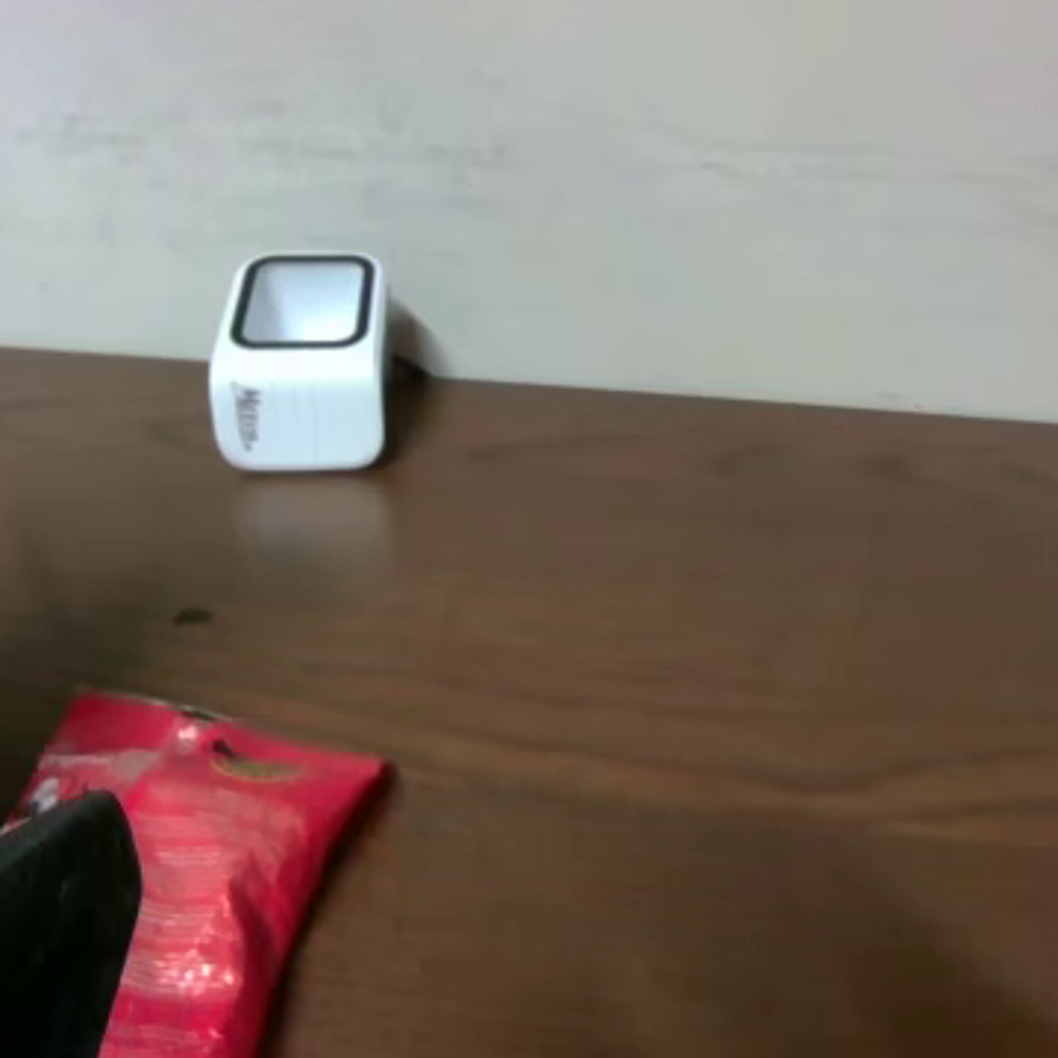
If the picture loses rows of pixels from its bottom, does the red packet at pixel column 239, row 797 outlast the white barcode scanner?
no
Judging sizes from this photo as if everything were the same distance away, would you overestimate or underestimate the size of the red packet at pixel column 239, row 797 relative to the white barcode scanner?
overestimate
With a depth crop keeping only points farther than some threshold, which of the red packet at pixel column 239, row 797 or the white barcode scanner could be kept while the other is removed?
the white barcode scanner
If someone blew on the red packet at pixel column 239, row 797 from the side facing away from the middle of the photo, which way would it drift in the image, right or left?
right
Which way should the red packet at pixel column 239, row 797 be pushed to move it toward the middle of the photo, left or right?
right
